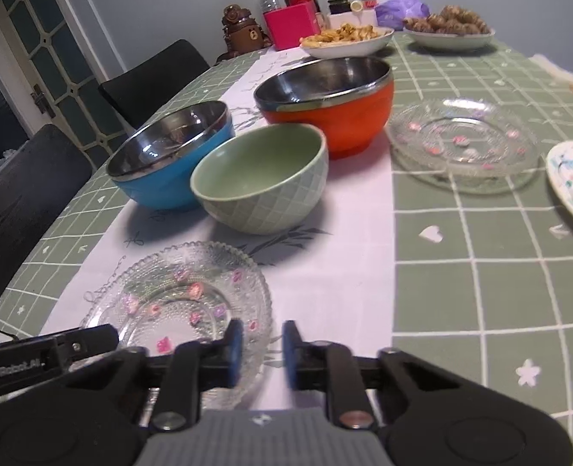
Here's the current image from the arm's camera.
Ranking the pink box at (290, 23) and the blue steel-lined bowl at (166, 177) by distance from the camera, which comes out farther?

pink box

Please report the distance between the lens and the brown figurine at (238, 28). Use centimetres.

85

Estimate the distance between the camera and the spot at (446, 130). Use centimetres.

28

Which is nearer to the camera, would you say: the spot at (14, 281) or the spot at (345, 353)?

spot at (345, 353)

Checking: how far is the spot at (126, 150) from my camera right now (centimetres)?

30

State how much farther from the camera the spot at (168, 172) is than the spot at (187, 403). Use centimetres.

18

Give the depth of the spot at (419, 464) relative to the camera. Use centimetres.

4

